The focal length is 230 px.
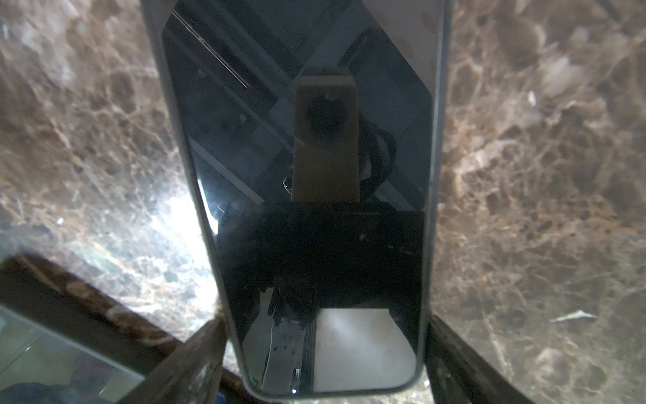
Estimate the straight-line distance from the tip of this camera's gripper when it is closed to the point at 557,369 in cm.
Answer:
11.1

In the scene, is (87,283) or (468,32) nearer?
(468,32)

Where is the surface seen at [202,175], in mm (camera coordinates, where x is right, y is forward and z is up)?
(-40, 76, 8)

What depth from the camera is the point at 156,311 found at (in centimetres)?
9.4

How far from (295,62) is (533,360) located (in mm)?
151

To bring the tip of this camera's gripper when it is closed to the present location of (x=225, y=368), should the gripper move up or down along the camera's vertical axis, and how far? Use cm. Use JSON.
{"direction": "down", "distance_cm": 2.1}

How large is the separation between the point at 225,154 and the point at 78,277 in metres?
0.080

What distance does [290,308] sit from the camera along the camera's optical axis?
8.4 centimetres

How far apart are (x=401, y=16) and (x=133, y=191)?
101 mm

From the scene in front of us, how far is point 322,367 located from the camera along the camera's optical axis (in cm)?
9.0

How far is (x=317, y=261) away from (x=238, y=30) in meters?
0.071

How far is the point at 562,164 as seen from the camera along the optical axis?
0.249 feet

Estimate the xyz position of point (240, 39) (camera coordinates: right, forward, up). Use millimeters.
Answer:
(-24, 65, 43)

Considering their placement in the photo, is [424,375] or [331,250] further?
[424,375]

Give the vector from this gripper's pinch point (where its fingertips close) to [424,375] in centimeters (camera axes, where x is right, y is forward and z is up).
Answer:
(4.8, 1.0, -2.6)

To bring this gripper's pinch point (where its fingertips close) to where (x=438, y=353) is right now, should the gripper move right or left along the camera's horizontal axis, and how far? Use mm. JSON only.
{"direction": "right", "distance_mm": 42}

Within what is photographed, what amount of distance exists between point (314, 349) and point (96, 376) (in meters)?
0.089

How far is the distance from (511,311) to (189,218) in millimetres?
133

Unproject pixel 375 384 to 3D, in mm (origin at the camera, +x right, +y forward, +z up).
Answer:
(21, 92, -70)

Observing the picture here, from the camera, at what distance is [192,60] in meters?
0.066

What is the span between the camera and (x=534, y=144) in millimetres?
74

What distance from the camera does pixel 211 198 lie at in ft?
0.253

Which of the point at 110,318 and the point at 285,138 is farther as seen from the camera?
the point at 110,318

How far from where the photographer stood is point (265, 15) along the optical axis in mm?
64

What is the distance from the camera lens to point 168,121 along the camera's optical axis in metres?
0.072
